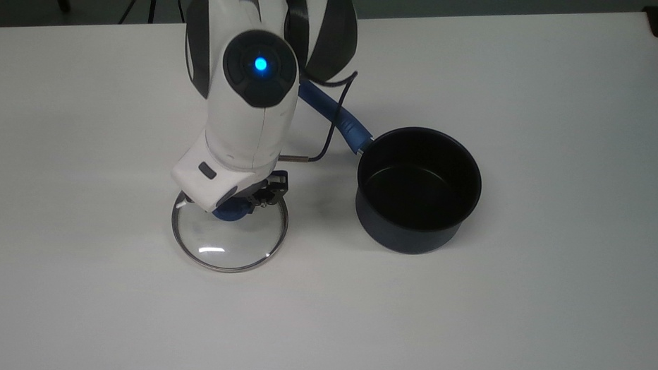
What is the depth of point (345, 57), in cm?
66.4
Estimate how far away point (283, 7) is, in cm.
62.7
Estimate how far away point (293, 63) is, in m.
0.579
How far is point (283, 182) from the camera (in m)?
0.820
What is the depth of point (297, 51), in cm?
64.2
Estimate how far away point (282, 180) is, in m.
0.819
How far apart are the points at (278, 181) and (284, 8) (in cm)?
24.3
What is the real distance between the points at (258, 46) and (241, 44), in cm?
1.5
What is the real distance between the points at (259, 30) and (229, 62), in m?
0.045
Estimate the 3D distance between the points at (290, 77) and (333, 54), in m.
0.099
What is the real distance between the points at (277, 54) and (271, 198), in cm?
29.6
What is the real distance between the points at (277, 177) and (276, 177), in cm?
0.2
